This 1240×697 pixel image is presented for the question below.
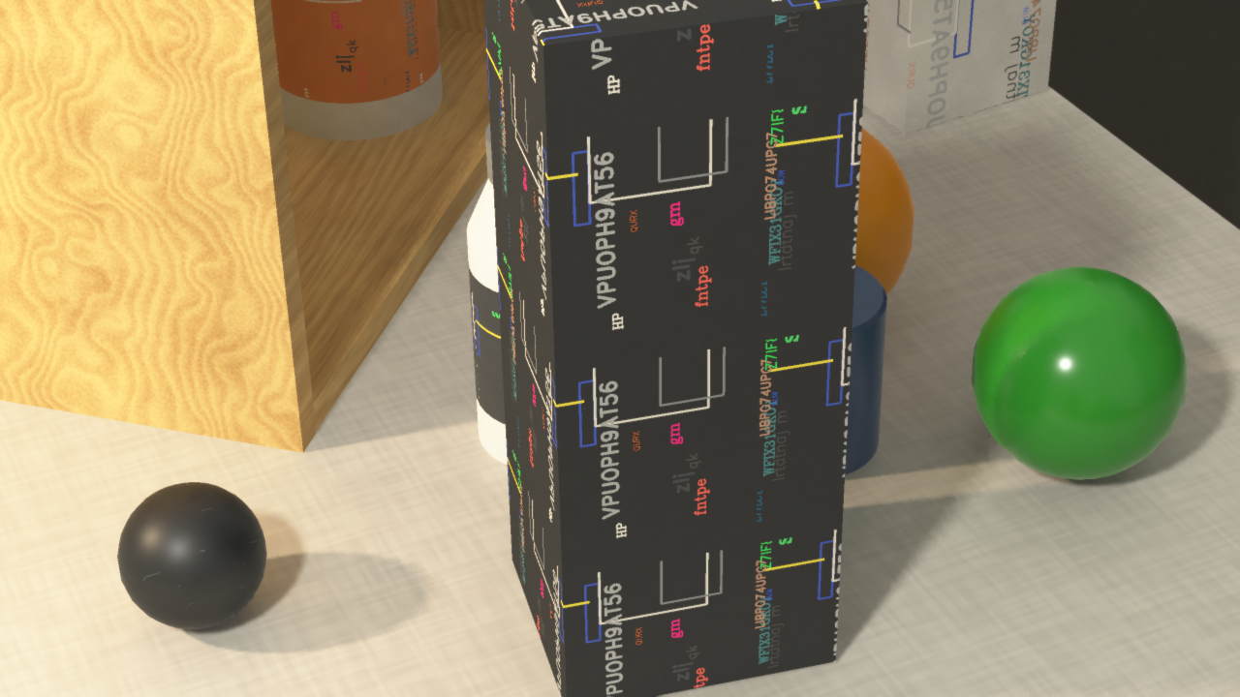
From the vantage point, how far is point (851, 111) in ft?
1.799

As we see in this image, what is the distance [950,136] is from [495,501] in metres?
0.265

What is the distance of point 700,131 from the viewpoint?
54.1 cm

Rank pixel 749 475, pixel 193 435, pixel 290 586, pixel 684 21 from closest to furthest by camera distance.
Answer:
1. pixel 684 21
2. pixel 749 475
3. pixel 290 586
4. pixel 193 435

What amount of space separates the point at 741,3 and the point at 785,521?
0.145 m

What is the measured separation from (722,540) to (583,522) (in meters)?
0.038

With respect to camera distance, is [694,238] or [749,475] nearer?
[694,238]

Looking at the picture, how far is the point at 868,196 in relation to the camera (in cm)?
73.6

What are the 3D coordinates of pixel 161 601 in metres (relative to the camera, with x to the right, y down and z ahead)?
(-0.121, 0.067, 0.638)

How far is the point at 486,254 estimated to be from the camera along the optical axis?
26.77 inches

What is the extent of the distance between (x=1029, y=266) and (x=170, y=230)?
0.948ft

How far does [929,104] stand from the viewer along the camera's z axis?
87.7 centimetres

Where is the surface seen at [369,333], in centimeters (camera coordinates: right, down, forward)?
(-8.0, -0.5, 76.6)

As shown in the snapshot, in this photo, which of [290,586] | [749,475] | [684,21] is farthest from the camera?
[290,586]

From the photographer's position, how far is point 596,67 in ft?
1.722

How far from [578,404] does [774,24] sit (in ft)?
0.344

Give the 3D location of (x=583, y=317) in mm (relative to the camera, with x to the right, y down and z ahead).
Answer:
(-8, -7, 560)

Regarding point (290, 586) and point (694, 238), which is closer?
point (694, 238)

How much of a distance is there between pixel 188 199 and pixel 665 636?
0.617ft

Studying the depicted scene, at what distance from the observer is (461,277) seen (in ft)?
2.639

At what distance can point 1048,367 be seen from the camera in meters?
0.672

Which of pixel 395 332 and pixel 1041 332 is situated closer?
pixel 1041 332

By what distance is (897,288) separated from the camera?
0.795 meters
